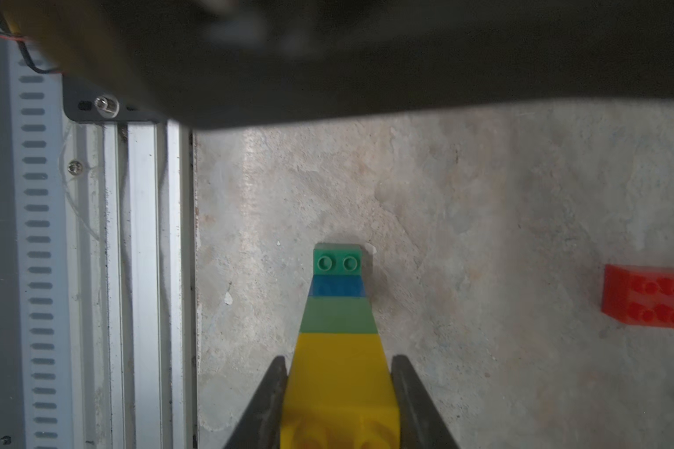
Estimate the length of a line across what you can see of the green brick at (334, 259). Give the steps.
Actual size ≈ 3.0 cm
Edges: (313, 259), (361, 259)
Size in the image = 361 − 313 = 48 px
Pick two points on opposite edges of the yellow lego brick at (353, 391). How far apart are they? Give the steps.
Actual size ≈ 2.9 cm
Edges: (285, 391), (393, 391)
Size in the image = 393 − 285 = 108 px
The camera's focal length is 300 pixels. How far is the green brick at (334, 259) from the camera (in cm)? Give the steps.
Distance = focal length × actual size / size in the image = 300 × 3.0 / 48 = 18.8 cm
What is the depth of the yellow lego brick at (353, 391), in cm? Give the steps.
Distance = focal length × actual size / size in the image = 300 × 2.9 / 108 = 8.1 cm
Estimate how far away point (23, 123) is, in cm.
21.7
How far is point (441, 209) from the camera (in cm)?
20.5
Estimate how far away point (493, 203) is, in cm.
20.3
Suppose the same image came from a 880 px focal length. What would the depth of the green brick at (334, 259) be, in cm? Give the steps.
Distance = focal length × actual size / size in the image = 880 × 3.0 / 48 = 55.0 cm
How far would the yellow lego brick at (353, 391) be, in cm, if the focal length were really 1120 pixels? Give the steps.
Distance = focal length × actual size / size in the image = 1120 × 2.9 / 108 = 30.1 cm
